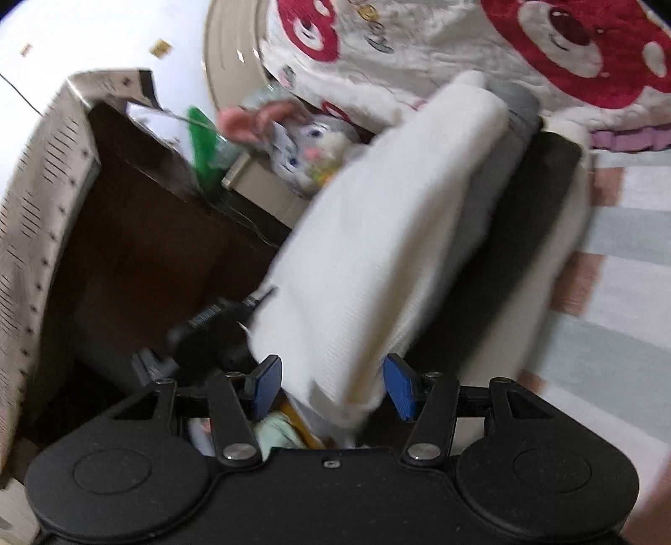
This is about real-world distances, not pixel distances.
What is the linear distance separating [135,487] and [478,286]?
0.770ft

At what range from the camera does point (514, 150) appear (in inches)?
8.03

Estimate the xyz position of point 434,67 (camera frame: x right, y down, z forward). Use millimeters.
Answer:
(167, -359, 391)

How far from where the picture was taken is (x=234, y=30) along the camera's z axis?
2.653 ft

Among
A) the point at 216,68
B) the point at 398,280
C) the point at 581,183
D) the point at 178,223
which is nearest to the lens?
the point at 398,280

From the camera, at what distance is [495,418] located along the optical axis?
0.205ft

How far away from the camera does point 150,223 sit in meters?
0.487

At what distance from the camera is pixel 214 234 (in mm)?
539

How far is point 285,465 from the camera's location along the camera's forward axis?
0.052 meters

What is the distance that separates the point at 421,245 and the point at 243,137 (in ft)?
2.088

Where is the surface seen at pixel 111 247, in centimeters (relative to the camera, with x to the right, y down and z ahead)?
(-41.1, -7.2, 46.1)

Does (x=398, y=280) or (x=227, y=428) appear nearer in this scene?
(x=227, y=428)

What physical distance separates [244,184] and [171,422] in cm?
75.2

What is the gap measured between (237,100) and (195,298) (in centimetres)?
75.0

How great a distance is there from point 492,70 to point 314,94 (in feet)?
1.477

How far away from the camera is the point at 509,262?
8.44 inches

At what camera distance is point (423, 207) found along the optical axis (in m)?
0.185

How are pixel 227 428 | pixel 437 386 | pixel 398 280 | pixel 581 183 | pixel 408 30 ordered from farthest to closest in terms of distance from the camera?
pixel 408 30, pixel 581 183, pixel 398 280, pixel 437 386, pixel 227 428

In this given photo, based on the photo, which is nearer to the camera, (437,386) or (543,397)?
(437,386)

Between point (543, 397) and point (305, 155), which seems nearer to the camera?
point (543, 397)

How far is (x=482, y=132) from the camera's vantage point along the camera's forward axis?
176 millimetres

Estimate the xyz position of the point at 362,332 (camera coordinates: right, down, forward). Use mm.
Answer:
(19, 29, 190)

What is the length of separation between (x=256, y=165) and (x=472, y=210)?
0.650m
